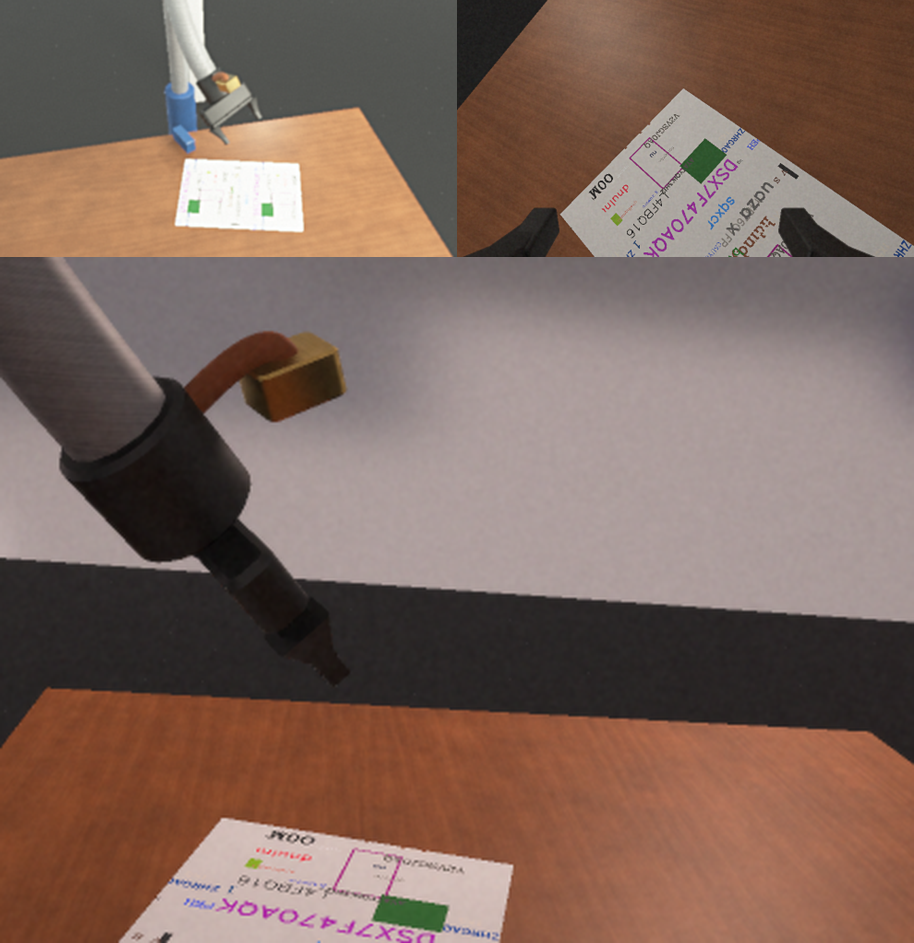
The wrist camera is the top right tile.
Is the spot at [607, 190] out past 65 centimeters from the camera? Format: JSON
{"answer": false}

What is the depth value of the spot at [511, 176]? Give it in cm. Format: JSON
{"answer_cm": 36}

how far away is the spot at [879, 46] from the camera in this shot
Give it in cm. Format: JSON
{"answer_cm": 36}

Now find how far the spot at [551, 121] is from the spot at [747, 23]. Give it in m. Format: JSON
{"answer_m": 0.29}

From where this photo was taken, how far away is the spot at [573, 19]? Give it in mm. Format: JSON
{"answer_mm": 462}

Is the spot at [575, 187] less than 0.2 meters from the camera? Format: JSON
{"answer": false}

